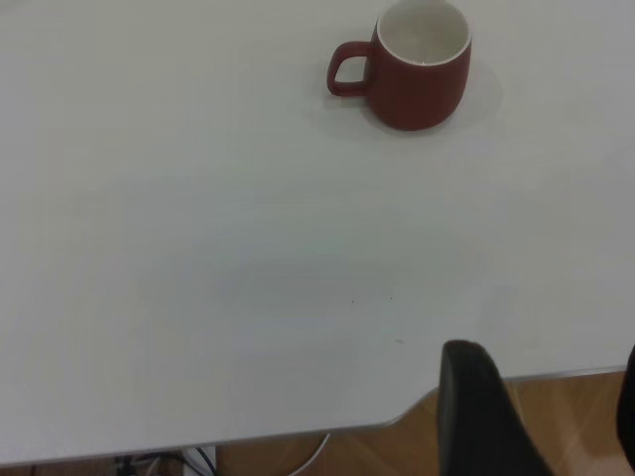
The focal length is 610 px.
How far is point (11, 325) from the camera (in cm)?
47.4
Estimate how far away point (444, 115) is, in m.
0.550
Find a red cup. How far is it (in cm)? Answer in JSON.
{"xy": [423, 68], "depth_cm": 48.6}
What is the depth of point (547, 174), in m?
0.540
